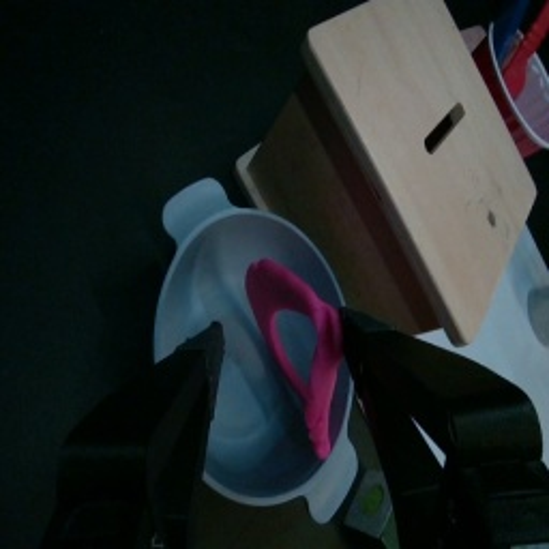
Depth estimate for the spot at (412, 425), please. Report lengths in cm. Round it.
11 cm.
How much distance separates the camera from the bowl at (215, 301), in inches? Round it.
8 in.
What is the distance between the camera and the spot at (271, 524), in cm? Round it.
20 cm.
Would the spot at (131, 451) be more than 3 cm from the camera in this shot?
Yes.
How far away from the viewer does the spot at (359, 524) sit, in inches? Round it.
8 in.
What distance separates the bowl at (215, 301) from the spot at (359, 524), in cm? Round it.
14 cm.
